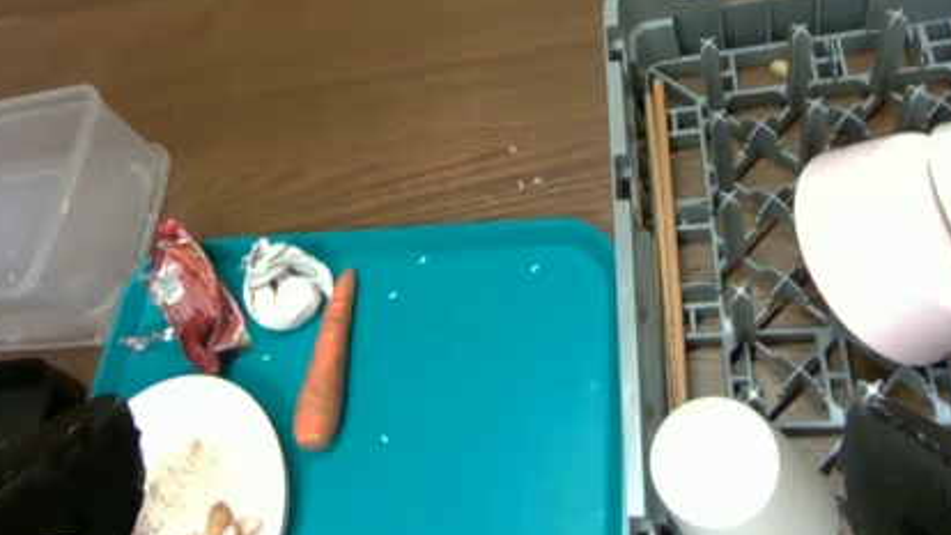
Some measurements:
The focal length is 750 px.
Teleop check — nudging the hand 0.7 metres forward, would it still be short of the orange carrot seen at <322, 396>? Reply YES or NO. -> NO
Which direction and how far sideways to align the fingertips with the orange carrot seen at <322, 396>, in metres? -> left: 0.115 metres
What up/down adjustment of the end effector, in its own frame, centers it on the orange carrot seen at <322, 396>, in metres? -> down: 0.275 metres
